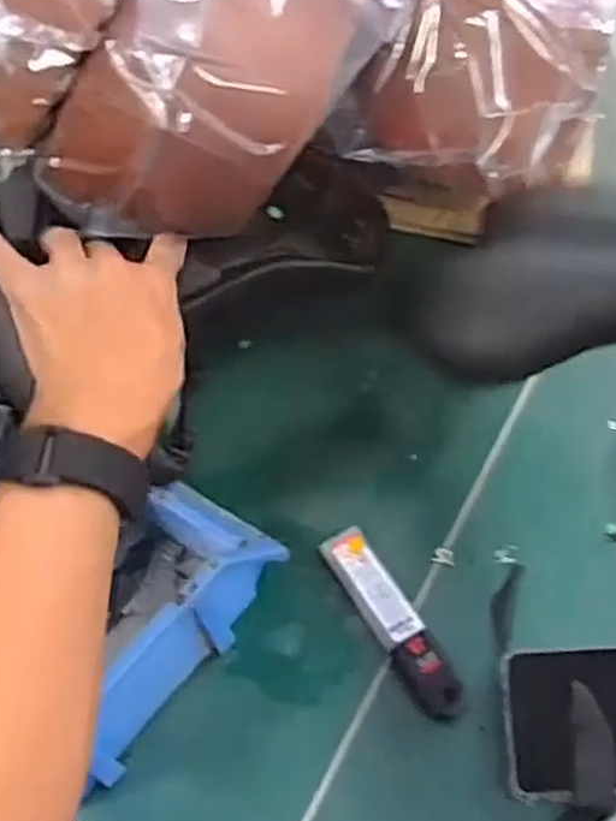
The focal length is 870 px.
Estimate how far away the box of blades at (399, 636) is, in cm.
49.5
